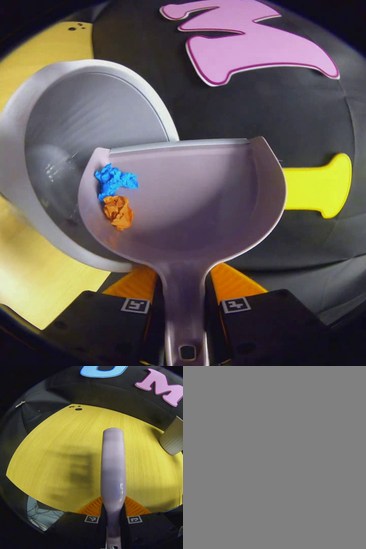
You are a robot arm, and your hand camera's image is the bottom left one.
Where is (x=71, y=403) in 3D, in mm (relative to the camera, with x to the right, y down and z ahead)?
(-209, -505, 531)

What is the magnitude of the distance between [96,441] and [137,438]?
21.8cm

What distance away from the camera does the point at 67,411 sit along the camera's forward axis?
0.441 metres

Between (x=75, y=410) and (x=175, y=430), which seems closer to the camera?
(x=175, y=430)

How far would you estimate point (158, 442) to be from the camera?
0.371 m

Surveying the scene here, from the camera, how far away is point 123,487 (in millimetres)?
97

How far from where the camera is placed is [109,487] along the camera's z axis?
0.099 meters

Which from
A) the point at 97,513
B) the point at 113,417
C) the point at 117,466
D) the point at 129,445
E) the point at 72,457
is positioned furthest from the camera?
the point at 113,417

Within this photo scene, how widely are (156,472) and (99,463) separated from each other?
0.245 metres

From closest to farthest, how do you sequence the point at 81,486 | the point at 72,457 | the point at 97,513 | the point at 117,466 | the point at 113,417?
the point at 97,513, the point at 117,466, the point at 81,486, the point at 72,457, the point at 113,417

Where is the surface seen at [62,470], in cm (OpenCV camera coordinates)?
(-9.1, 4.4, 23.3)

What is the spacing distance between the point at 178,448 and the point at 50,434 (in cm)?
67.7

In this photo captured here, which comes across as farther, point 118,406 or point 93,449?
point 118,406

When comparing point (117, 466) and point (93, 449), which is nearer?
point (117, 466)

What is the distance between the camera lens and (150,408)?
36.2cm

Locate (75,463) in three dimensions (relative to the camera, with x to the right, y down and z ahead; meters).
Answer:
(-0.051, 0.020, 0.251)

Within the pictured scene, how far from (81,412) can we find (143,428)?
0.425 m

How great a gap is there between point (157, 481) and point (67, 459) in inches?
13.72

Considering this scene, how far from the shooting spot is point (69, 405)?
51.5 cm

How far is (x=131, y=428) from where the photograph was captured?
39.8 centimetres

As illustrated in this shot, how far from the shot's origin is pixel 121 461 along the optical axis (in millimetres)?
112

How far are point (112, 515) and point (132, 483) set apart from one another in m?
0.176

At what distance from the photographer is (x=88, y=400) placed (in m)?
0.475
